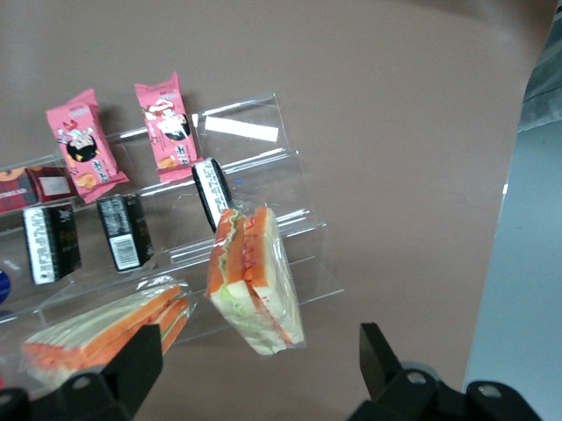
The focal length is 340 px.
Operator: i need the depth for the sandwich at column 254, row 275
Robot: 23.3 cm, roughly.
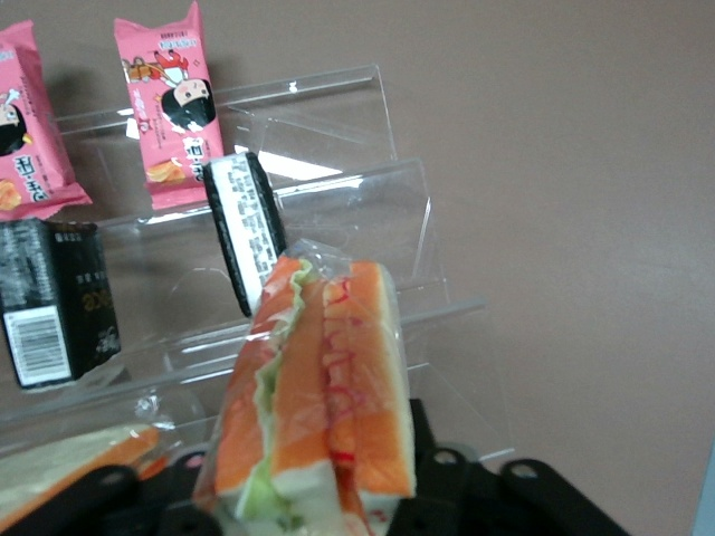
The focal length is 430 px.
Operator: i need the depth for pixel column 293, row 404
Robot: 11.7 cm, roughly.
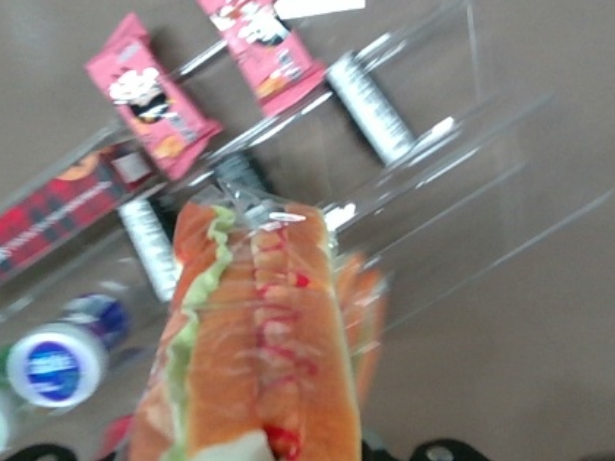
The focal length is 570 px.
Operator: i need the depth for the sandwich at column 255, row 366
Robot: 11.0 cm, roughly.
